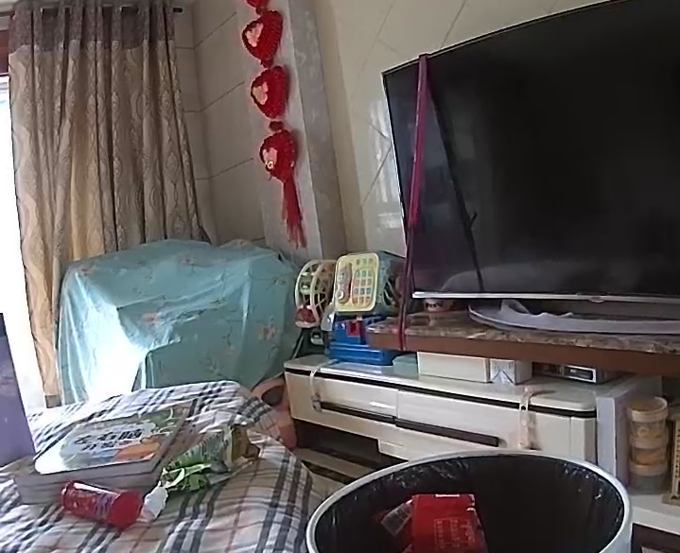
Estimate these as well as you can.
Find a TV. Give the pixel, then the depth in metres. Return JSON.
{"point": [613, 156], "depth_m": 1.2}

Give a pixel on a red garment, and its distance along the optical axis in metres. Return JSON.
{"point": null, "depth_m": null}

Is pixel (293, 449) nearer to the point the photo was taken from than pixel (402, 451)? Return JSON.
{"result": false}

